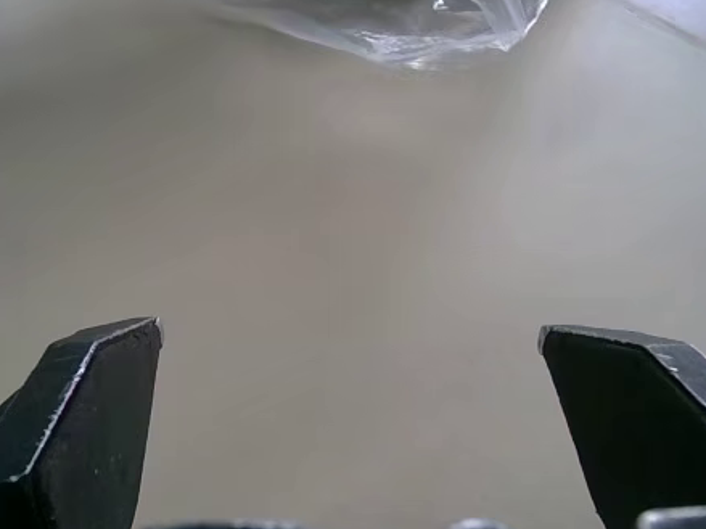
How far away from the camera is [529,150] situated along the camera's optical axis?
233 mm

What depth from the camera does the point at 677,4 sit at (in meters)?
0.297

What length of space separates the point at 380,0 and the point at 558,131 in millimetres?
116

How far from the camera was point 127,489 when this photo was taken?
0.258 feet

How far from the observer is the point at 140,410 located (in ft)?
0.292

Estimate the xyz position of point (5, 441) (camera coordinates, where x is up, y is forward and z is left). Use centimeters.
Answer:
(-1.7, 5.8, 3.3)

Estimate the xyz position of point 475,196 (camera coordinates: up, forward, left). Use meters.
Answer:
(0.022, 0.216, -0.040)

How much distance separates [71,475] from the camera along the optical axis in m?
0.061

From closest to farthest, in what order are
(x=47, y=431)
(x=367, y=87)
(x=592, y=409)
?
(x=47, y=431)
(x=592, y=409)
(x=367, y=87)

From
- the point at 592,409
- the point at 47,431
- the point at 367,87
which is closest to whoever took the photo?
the point at 47,431

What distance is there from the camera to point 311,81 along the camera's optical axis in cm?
26.5

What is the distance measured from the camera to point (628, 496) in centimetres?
8.2

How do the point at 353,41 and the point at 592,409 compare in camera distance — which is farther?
the point at 353,41

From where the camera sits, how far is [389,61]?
0.271 metres

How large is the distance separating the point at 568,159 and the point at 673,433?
0.171m

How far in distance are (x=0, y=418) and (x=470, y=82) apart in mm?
232

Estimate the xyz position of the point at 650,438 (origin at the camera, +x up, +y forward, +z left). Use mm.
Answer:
(-21, 76, -35)

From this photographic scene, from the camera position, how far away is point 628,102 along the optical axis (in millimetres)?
251

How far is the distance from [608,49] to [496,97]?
6.0 cm

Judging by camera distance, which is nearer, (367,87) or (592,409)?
(592,409)

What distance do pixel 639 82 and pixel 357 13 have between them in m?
0.124

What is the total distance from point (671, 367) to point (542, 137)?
17.8cm

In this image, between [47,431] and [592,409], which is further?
[592,409]
